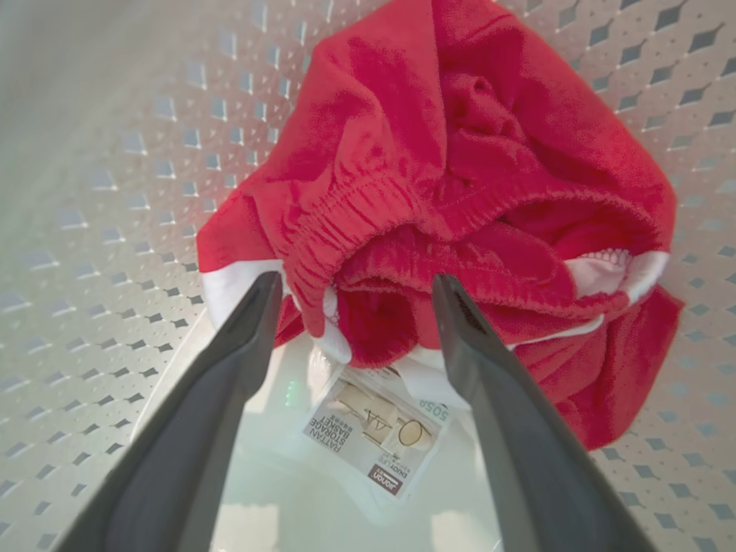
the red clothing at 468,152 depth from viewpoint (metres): 0.140
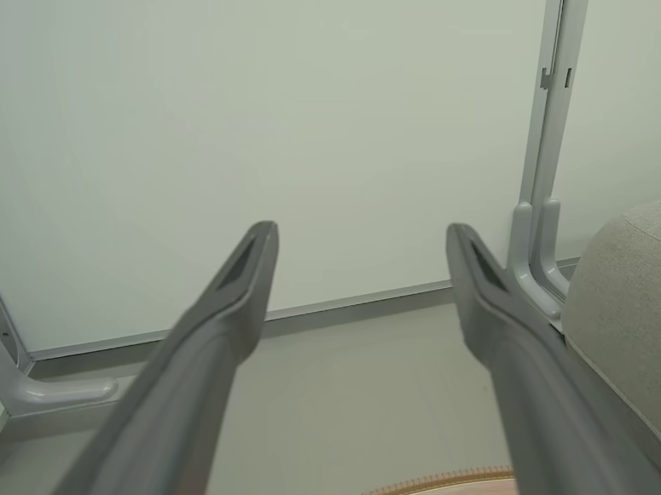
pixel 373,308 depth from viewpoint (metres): 0.928
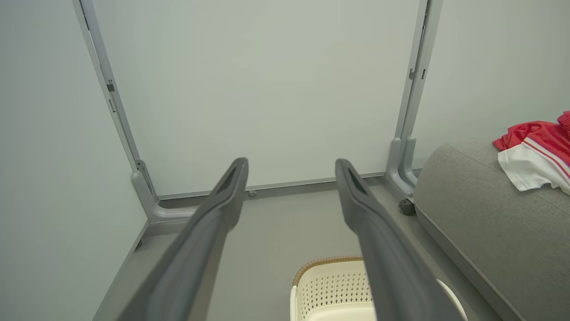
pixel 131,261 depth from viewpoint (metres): 0.661
